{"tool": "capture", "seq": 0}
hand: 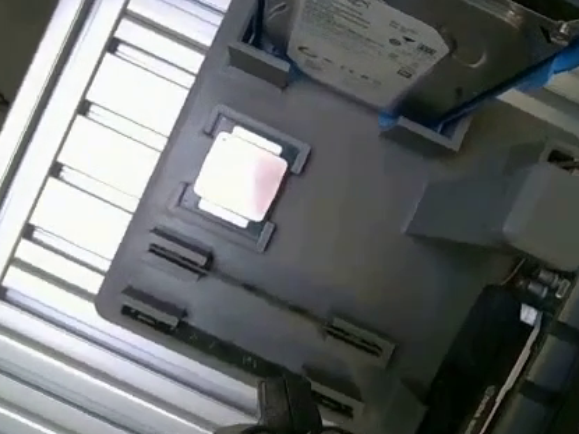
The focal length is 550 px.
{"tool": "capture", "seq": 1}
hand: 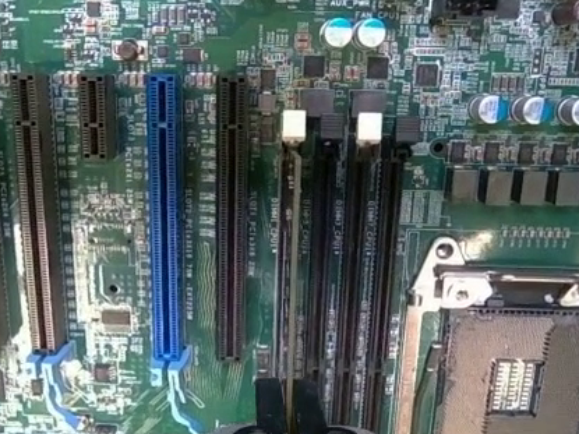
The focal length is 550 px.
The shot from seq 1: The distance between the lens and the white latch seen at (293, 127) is 15.2 cm.
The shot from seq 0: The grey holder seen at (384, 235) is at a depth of 31.6 cm.
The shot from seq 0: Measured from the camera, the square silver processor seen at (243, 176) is 29.6 cm away.
